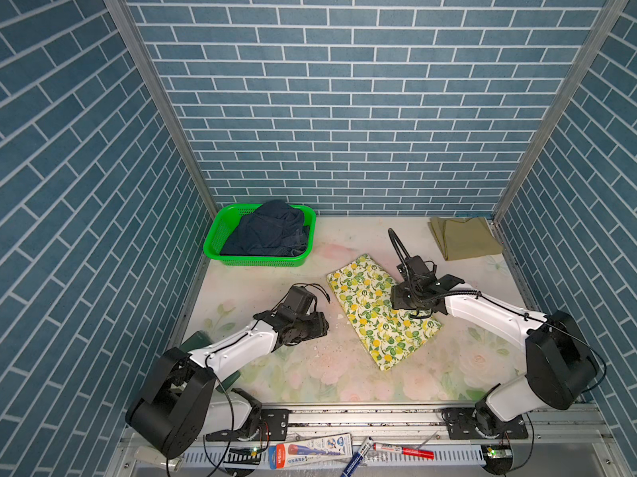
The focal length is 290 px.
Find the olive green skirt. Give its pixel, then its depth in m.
(469, 237), 1.154 m
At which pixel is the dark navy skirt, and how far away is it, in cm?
(276, 228), 110.9 cm
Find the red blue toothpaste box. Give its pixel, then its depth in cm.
(333, 447), 70.8 cm
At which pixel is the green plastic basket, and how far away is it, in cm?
(224, 218), 113.0 cm
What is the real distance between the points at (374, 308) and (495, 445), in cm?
46.4
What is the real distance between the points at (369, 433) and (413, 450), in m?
0.109
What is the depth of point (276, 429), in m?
0.740
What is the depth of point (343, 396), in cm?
80.2
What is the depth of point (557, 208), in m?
0.928
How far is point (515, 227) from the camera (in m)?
1.158
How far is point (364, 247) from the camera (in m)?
1.147
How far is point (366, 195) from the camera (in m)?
1.196
